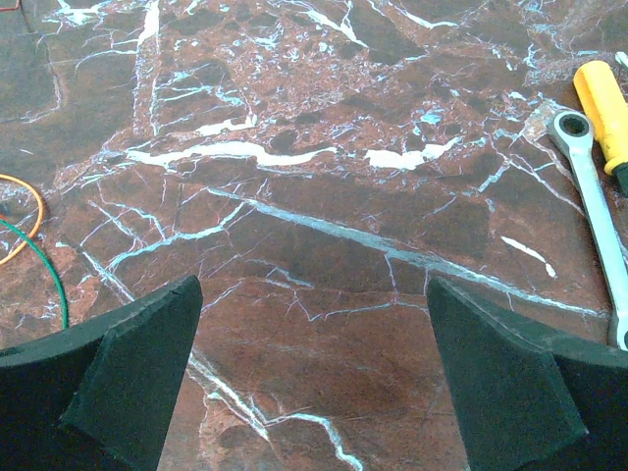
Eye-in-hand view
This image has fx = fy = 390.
> If the right half of the photo were blacked out, could you still see the yellow-handled screwdriver seen at (599, 88)?
No
> Is the wrench seen at (570, 130) neither right of the centre nor in the exact middle of the photo?
No
